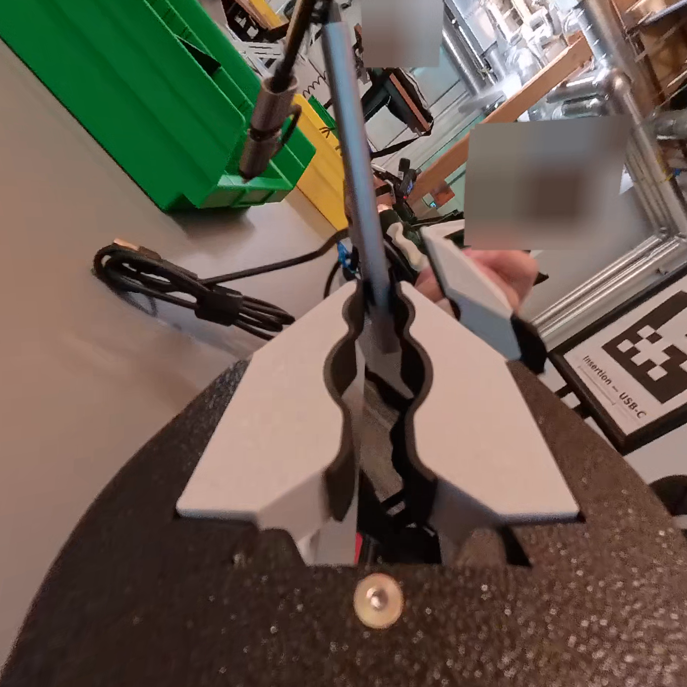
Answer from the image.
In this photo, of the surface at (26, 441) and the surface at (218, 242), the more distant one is the surface at (218, 242).
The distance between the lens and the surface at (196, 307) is 260 mm.
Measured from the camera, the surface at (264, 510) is 67 mm away.
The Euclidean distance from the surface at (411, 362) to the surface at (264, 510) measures 53 mm.
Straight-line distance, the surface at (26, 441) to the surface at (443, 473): 164 mm.
